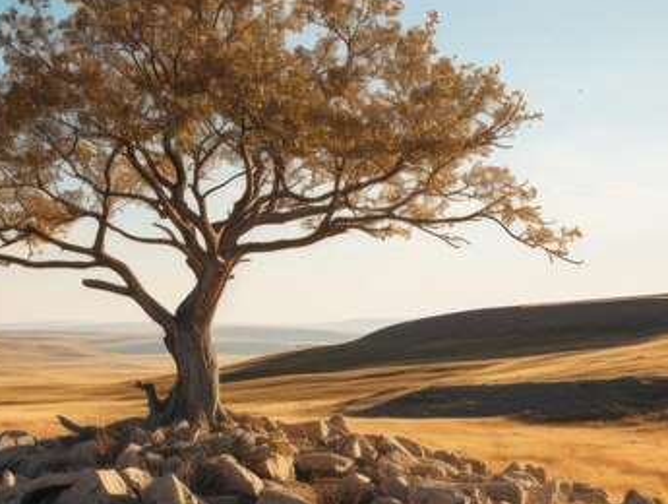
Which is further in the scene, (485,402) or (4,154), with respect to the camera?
(485,402)

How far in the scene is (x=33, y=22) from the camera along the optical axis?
23.6 meters

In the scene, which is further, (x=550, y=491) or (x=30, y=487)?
(x=550, y=491)

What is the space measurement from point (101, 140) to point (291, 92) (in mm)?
6309

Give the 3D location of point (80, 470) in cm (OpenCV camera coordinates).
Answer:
(-555, 474, 1833)

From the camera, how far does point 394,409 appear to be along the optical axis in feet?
221

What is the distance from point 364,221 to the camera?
86.0 ft

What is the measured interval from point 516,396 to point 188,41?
154 ft

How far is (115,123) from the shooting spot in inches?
917

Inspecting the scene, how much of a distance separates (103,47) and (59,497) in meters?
12.9

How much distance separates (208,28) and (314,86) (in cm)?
357

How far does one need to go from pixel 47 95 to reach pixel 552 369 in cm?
6091

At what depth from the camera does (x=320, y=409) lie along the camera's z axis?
67.5m

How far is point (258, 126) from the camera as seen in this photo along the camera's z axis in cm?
2278

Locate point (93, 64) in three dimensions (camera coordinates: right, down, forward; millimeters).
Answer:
(-6794, -5294, 23296)

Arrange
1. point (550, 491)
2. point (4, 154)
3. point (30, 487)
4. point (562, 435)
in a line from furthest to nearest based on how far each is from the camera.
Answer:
point (562, 435) > point (4, 154) > point (550, 491) > point (30, 487)

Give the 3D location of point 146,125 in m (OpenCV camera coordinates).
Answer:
(-5.26, -3.56, 23.15)

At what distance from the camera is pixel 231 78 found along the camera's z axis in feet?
73.3

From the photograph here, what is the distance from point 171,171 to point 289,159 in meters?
4.73

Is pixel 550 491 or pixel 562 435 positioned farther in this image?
pixel 562 435

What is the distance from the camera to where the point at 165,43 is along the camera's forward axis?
2357 cm

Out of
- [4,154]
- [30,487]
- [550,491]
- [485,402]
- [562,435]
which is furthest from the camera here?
[485,402]

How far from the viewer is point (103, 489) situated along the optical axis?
1611 cm
